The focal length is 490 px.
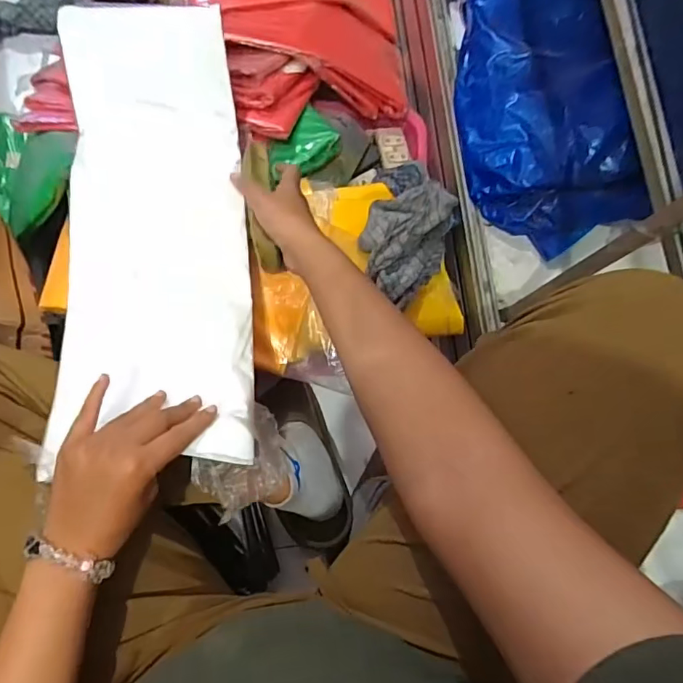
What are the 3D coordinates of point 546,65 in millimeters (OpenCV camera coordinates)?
(233, -315, 621)

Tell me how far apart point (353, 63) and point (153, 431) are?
612 mm

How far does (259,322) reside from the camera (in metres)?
0.55

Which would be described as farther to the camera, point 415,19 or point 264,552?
point 415,19

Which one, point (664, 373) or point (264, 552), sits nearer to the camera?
point (664, 373)

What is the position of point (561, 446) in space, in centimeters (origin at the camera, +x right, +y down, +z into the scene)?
(13.6, 6.7, 31.5)

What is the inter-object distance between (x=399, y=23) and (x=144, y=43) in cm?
42.8

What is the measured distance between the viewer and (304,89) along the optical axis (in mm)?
664

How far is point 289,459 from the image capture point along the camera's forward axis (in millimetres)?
525

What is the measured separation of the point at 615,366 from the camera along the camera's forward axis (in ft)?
1.02

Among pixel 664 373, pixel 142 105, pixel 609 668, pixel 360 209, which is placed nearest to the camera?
pixel 609 668

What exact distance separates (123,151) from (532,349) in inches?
17.58

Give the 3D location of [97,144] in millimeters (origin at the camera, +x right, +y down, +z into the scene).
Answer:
(-255, -203, 515)

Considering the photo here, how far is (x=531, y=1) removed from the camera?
64.9cm

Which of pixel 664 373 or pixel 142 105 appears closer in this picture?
pixel 664 373

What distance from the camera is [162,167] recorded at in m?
0.53

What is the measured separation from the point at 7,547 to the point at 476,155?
615mm

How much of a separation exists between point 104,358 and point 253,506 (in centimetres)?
28.1

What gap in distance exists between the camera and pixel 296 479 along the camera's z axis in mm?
519

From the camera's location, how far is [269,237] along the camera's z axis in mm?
465

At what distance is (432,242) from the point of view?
0.60m

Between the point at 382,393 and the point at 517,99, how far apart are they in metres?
0.45

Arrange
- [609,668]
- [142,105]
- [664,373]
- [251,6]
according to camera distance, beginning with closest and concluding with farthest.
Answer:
[609,668] < [664,373] < [142,105] < [251,6]
